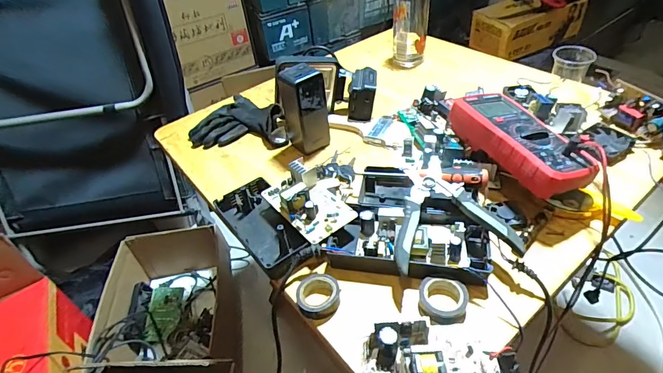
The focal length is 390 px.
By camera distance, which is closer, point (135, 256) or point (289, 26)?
point (135, 256)

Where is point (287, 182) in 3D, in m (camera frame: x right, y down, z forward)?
(-0.060, -0.006, 0.524)

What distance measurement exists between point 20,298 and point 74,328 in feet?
0.388

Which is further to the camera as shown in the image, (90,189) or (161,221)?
(161,221)

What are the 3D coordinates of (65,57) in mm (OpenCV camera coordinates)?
(-706, -342, 1022)

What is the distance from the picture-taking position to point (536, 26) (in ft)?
4.795

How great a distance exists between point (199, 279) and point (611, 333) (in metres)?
1.034

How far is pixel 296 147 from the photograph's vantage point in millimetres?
640

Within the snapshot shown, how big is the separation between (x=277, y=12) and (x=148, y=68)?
60.6cm

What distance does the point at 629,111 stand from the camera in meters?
0.580

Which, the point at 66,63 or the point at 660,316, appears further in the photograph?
the point at 66,63

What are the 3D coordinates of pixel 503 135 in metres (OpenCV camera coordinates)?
(0.211, -0.063, 0.472)

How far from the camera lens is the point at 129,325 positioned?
868 millimetres

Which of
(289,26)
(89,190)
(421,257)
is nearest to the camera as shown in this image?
(421,257)

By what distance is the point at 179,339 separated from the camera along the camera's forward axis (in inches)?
36.36

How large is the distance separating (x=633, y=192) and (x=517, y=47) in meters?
1.169

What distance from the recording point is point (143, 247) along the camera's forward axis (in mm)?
1008

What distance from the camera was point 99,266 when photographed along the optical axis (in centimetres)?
107.2

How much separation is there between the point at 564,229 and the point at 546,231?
0.073 ft

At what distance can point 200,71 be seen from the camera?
52.37 inches

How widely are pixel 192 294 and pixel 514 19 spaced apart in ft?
4.801

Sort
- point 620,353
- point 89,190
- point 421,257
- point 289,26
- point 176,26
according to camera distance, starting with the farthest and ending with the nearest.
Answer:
point 289,26
point 176,26
point 89,190
point 620,353
point 421,257

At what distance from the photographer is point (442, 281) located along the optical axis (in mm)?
410
